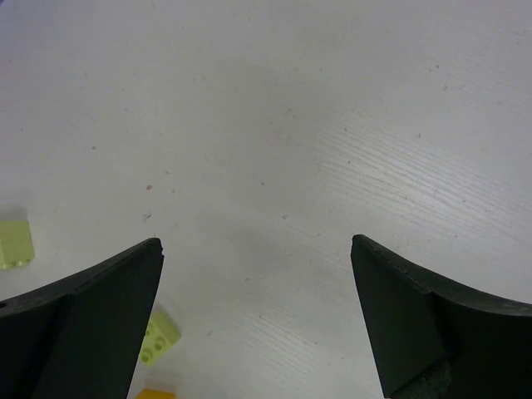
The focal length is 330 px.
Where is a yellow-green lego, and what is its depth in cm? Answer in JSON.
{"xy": [17, 253], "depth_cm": 30.7}
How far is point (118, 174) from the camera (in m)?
0.310
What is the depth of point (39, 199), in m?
0.323
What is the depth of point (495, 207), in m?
0.257
